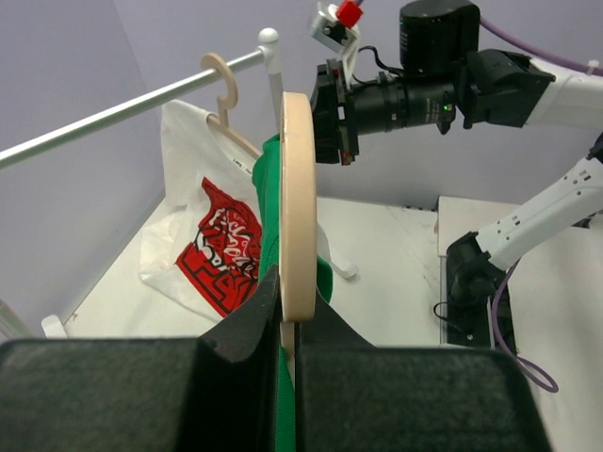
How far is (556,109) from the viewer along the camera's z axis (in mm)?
393

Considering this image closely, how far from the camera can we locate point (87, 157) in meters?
0.762

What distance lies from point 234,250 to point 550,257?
0.656 meters

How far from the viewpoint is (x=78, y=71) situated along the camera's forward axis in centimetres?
71.9

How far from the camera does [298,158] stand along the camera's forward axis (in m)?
0.081

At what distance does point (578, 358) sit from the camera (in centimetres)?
60.7

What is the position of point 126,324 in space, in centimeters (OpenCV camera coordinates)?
(-35.0, 18.5, 70.6)

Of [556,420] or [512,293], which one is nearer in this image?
[556,420]

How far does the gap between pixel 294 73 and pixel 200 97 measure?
0.263m

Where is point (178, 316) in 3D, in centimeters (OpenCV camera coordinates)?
(-25.1, 17.2, 71.3)

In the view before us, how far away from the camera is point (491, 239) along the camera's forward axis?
1.884 ft

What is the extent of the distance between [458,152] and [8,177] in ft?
2.864

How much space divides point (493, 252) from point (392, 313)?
21.9 centimetres

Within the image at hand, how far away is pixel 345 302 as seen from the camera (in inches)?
28.23

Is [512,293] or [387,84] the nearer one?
[387,84]

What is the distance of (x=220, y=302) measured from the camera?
2.349ft
